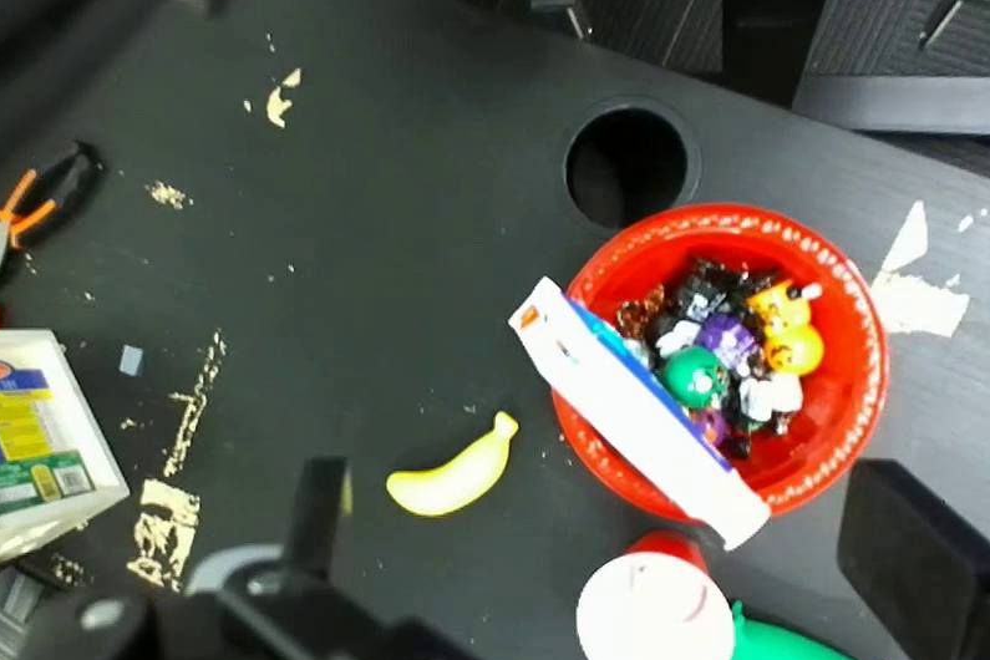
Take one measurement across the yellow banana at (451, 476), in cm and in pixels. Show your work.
Actual size ~ 8.1 cm
Edge pixels: (400, 506), (510, 443)
Apparent size = sqrt((510 - 400)**2 + (506 - 443)**2) = 127 px
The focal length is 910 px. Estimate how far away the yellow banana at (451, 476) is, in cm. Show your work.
Depth = focal length * actual size / apparent size = 910 * 8.1 / 127 = 58.0 cm
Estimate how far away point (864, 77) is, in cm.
111.6
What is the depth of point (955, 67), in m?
1.16
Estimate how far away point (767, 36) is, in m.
0.80
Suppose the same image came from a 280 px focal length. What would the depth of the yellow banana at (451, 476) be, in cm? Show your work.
Depth = focal length * actual size / apparent size = 280 * 8.1 / 127 = 17.9 cm
